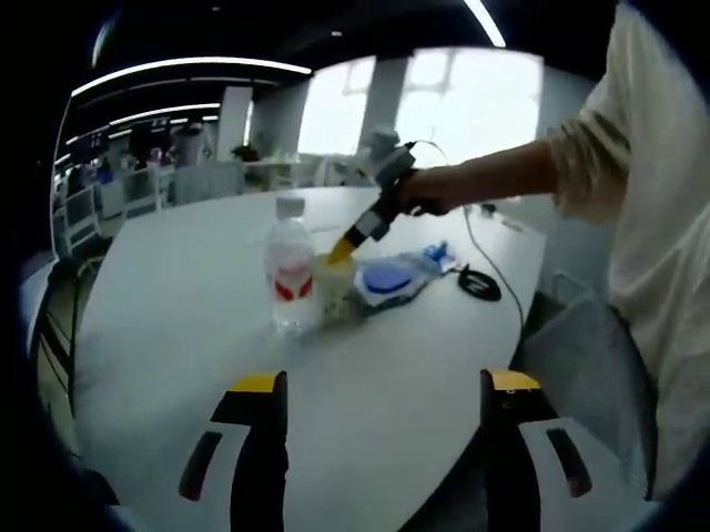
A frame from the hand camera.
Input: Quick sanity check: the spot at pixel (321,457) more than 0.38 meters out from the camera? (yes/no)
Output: No.
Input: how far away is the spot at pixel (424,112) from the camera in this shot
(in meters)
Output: 2.36
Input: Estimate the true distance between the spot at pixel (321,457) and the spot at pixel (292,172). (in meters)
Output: 3.35
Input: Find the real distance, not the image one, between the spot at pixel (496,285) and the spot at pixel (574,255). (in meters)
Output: 2.06
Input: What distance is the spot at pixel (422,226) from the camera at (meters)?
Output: 0.87
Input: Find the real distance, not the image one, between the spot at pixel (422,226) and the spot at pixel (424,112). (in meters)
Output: 2.37
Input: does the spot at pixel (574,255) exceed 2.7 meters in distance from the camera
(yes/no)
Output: No.
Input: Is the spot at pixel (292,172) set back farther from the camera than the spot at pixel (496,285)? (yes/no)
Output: Yes.
